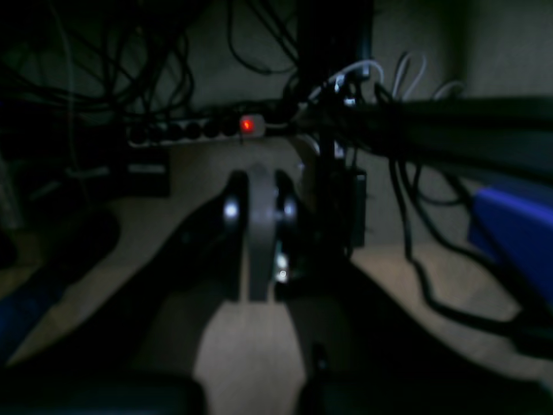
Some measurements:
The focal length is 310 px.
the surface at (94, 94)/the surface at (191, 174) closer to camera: the surface at (94, 94)
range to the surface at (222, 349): 83 centimetres
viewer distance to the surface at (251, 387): 86 centimetres
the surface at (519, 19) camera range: 57 centimetres
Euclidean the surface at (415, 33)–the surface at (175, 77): 43 centimetres
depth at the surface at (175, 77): 56 centimetres
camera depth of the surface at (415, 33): 57 centimetres
